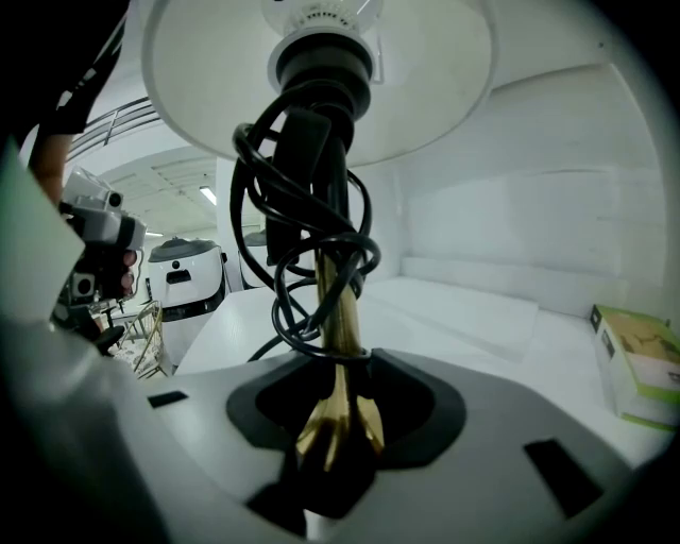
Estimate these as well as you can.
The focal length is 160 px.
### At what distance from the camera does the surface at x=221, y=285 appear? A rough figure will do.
It's about 1007 mm away.

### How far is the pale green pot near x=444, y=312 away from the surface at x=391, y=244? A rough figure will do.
This image doesn't seem to have a pale green pot in it.

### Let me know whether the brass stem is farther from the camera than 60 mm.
yes

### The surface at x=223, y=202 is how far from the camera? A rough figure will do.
1534 mm from the camera.

